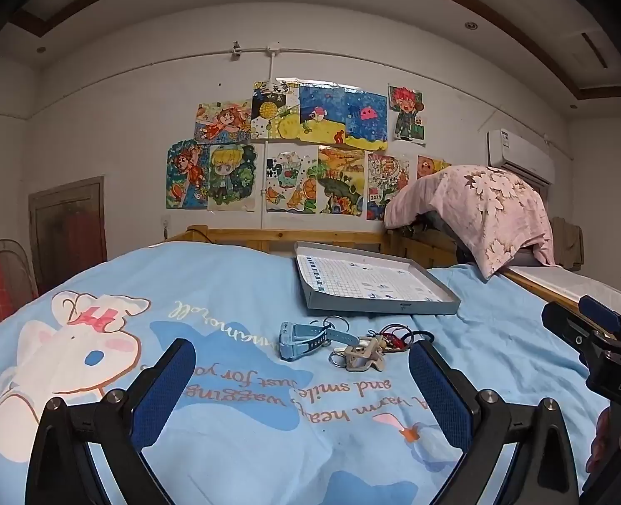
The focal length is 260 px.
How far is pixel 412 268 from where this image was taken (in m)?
0.672

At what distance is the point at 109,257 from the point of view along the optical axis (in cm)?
124.4

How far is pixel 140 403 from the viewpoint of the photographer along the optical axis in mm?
54

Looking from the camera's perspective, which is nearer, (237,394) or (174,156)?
(237,394)

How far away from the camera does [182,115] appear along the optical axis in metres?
1.149

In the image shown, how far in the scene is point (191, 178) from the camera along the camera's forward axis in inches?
48.50

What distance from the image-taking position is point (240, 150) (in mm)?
1238

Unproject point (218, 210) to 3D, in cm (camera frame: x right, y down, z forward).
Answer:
(-48.5, -22.6, 128.8)

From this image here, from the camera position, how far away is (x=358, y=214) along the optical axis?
1388 millimetres

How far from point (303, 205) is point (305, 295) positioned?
3.139 feet

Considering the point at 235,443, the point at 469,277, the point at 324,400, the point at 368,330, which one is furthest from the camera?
the point at 469,277

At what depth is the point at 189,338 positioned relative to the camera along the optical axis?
0.271 m

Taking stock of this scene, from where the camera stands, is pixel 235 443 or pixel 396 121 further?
pixel 396 121

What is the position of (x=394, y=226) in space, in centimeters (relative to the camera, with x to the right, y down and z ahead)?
(41.4, -13.2, 122.0)

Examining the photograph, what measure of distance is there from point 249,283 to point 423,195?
0.808 m

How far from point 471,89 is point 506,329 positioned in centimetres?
182.4

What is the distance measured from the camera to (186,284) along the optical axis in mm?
378

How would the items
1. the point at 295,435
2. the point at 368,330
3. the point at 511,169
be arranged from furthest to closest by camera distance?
the point at 511,169
the point at 368,330
the point at 295,435

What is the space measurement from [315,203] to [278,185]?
0.218m

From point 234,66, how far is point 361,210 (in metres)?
1.111

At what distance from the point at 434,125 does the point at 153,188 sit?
1.701 meters

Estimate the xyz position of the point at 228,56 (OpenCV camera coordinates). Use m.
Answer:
(-0.455, -1.138, 1.106)

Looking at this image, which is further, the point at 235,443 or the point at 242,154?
the point at 242,154
